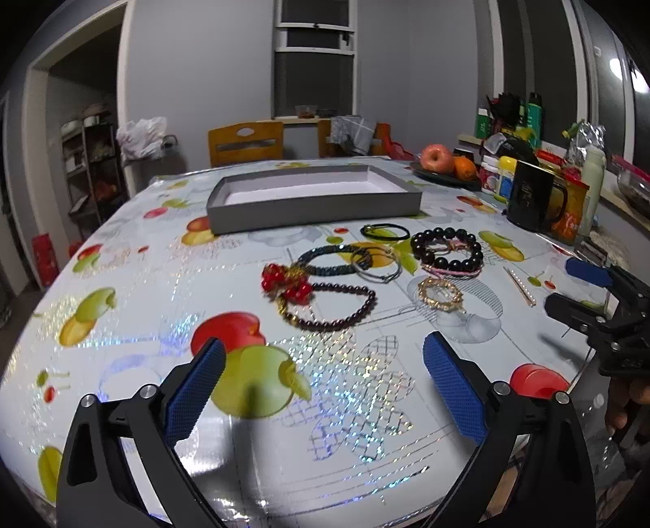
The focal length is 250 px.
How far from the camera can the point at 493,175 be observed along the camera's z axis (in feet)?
1.620

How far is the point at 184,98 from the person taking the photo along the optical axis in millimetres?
1008

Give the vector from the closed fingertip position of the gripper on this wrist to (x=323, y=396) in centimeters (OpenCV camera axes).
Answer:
(-0.1, 3.5, -0.6)

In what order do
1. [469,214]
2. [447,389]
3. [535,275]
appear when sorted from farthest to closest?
[469,214] → [535,275] → [447,389]

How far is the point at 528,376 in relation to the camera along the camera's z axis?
0.117 metres

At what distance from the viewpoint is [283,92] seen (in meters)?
1.243

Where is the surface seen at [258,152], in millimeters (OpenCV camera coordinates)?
(-360, -626, 1209)

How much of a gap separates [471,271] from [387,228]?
125mm

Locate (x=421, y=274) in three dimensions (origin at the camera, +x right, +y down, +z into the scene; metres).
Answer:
(0.090, 0.006, 0.223)

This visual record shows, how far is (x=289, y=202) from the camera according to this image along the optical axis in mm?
290

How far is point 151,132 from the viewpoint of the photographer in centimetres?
89.0

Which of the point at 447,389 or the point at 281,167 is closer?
the point at 447,389

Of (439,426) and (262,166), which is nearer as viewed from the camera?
(439,426)

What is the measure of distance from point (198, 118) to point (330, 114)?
78.5cm

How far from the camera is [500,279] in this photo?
8.49 inches

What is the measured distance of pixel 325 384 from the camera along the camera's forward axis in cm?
13.1

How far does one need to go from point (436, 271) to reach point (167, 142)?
4.538 feet

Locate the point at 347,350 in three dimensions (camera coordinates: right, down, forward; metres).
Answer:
(0.014, 0.052, 0.152)

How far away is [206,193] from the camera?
462 mm

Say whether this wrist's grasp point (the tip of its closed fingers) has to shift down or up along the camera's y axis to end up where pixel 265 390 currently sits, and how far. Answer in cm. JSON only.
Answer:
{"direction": "down", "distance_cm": 3.4}

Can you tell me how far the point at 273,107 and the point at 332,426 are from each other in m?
1.555

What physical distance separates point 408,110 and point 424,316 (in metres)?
1.709

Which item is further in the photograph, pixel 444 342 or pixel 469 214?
pixel 469 214

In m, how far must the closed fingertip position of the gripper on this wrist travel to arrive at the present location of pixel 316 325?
0.035

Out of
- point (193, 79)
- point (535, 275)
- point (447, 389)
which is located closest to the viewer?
point (447, 389)

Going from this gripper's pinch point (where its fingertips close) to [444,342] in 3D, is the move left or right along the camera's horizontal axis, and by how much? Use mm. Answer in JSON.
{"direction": "right", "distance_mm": 53}

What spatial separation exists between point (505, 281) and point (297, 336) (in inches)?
8.47
